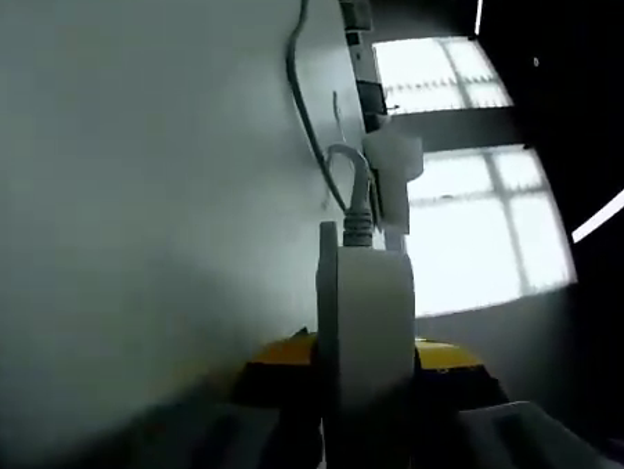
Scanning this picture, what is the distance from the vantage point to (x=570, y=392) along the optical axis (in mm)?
1881

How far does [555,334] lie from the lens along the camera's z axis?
7.058ft

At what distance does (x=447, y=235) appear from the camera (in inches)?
110.84

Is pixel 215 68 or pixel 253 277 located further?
pixel 253 277

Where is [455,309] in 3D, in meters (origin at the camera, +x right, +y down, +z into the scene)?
(1.402, 0.782, 2.594)

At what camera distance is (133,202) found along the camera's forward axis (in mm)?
76

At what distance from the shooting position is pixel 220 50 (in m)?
0.12

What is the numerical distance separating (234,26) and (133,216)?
12.6cm

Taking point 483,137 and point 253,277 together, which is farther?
point 483,137

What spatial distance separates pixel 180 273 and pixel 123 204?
3.3 centimetres

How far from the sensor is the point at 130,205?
0.245 feet

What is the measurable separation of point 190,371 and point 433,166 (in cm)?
340.9

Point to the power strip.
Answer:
[364, 341]

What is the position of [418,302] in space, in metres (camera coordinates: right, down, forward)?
(1.041, 0.698, 2.724)

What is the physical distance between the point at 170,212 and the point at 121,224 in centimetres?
2.4

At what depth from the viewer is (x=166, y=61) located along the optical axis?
8.5 centimetres

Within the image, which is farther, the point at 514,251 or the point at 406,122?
the point at 406,122

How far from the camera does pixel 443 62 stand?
3552mm
